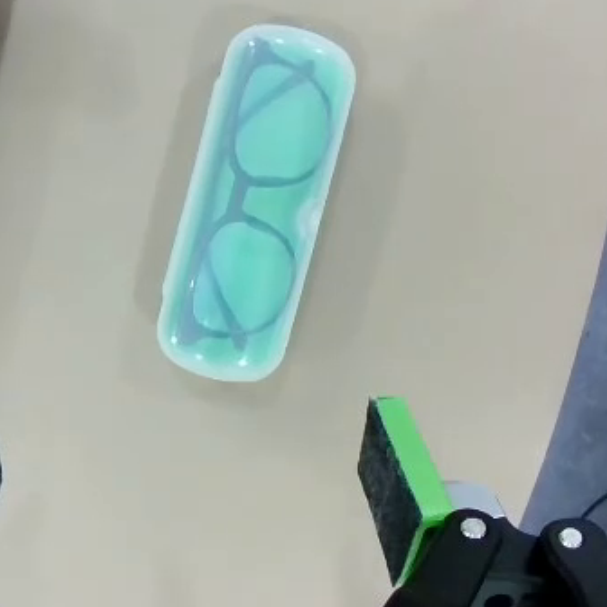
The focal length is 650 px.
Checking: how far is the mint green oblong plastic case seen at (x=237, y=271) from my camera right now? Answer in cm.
30.2 cm or so.
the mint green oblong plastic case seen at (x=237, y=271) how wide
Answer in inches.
roughly 2.5 in
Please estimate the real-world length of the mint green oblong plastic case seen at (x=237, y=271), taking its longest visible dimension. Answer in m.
I'd guess 0.171 m.
